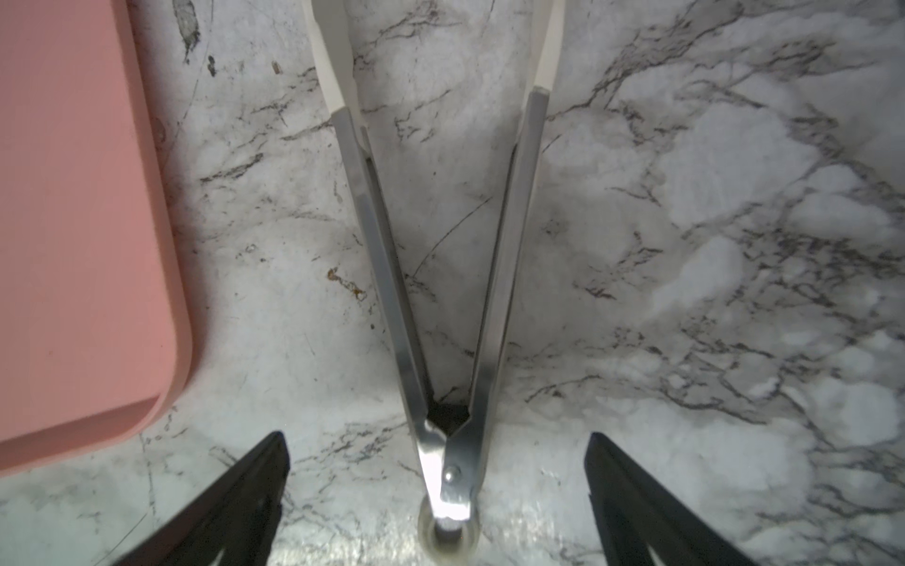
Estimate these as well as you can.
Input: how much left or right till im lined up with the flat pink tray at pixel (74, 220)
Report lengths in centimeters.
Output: 16.1 to the left
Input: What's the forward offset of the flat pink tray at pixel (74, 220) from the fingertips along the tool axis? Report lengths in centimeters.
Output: 7.5
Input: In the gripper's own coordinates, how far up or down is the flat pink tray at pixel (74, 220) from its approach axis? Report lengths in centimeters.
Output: 4.4 up
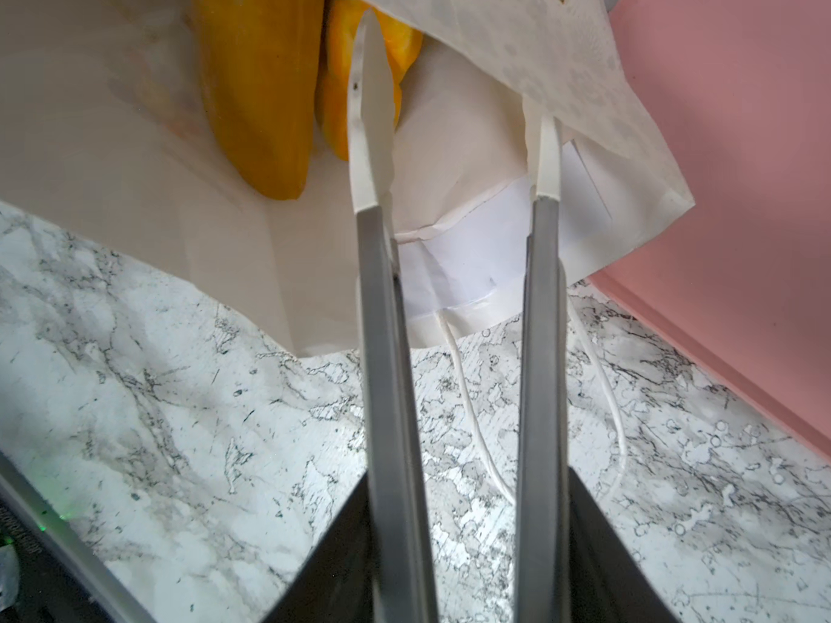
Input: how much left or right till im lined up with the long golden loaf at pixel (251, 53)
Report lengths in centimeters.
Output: 8.7 to the left
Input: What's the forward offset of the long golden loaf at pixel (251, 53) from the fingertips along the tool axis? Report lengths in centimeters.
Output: 12.1
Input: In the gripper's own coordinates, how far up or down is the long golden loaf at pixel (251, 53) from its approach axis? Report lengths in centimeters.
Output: 8.3 up
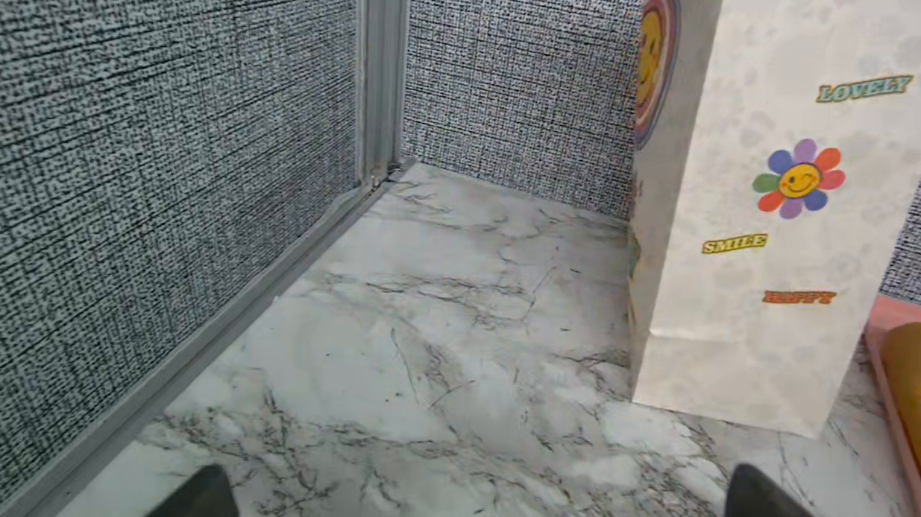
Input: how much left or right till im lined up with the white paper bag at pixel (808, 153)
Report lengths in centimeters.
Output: 16.8 to the right
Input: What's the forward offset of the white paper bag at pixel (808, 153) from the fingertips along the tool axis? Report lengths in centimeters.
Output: 16.8
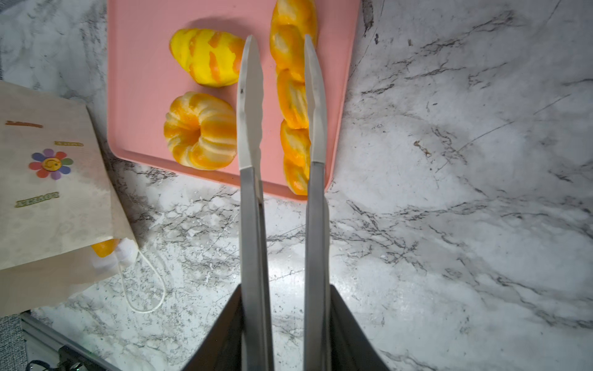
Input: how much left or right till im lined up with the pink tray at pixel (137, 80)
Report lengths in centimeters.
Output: 23.3 to the left
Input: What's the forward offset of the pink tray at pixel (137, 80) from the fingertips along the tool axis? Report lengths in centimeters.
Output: 29.9
